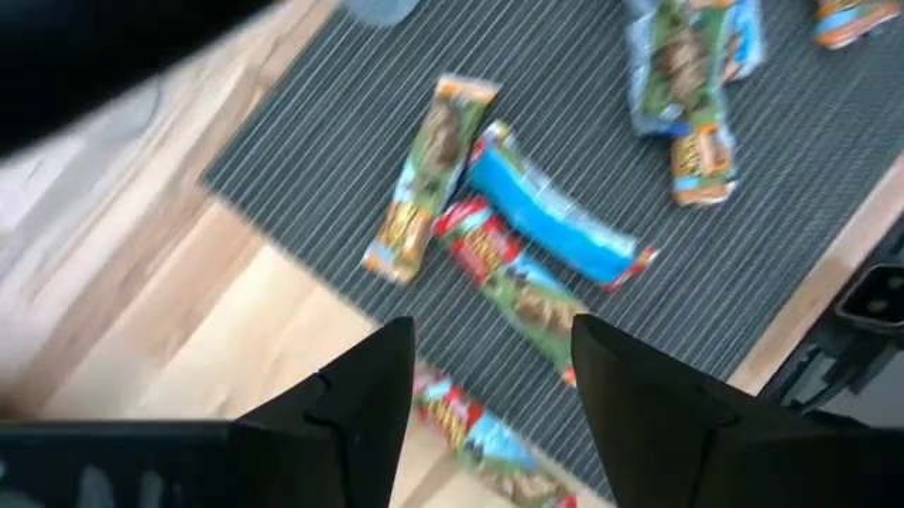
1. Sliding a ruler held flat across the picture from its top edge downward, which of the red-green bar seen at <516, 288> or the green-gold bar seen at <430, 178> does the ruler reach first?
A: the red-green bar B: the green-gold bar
B
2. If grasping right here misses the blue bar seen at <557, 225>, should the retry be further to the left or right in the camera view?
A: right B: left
A
